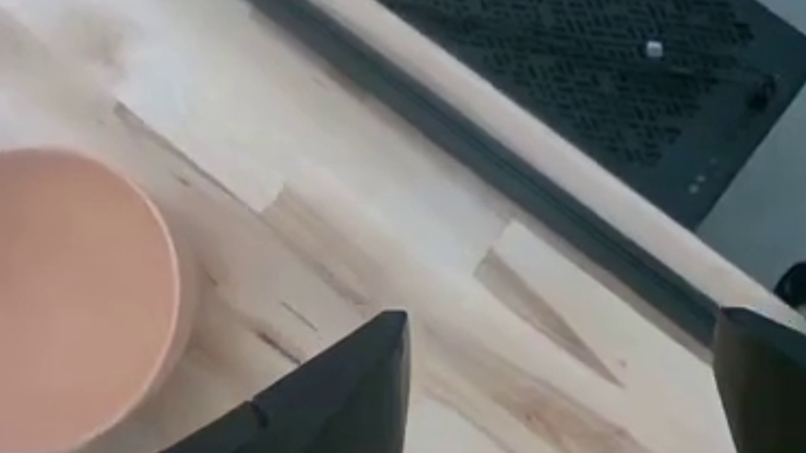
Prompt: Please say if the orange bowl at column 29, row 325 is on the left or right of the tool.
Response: Pretty sure it's left.

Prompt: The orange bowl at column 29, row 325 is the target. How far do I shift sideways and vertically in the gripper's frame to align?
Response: Shift 27.6 centimetres left and 14.4 centimetres down.

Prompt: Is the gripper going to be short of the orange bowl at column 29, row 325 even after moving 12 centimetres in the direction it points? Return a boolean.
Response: true

